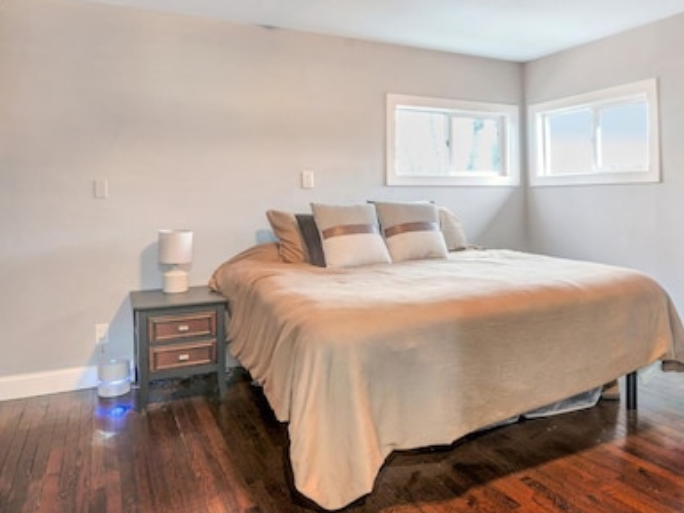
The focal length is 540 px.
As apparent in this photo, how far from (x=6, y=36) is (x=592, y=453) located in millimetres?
3659

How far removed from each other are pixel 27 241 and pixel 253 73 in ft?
5.50

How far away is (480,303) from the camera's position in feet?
6.90

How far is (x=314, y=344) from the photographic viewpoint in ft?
5.97

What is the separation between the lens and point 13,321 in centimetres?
321

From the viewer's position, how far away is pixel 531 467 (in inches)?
85.3

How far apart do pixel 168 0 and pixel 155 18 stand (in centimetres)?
23

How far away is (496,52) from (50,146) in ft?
10.6

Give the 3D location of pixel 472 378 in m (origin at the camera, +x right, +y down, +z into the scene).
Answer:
(0.51, 0.46, 2.04)

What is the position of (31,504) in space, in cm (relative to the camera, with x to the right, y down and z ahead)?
(-109, 88, 209)

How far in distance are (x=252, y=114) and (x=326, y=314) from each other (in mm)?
2124

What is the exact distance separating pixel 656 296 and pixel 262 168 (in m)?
2.50

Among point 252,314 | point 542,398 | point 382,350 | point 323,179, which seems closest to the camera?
point 382,350

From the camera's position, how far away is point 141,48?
3353 mm

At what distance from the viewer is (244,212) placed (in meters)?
3.65

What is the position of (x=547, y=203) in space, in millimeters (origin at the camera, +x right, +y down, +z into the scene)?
(1753, -447, 4401)

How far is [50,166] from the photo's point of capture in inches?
127

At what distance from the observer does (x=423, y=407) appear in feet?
6.37

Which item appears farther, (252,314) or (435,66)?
(435,66)

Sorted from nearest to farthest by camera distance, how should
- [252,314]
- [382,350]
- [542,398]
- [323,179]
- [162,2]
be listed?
[382,350]
[542,398]
[252,314]
[162,2]
[323,179]

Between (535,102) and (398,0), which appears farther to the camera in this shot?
(535,102)

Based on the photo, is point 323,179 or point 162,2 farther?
point 323,179

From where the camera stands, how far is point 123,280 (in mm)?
3409
